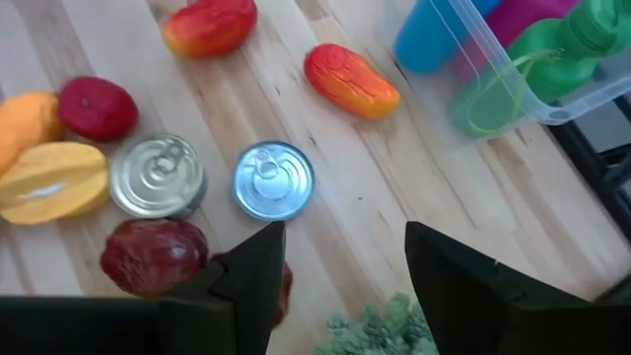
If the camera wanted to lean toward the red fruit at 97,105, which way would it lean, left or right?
Left.
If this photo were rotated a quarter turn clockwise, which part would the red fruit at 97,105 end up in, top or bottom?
Top.
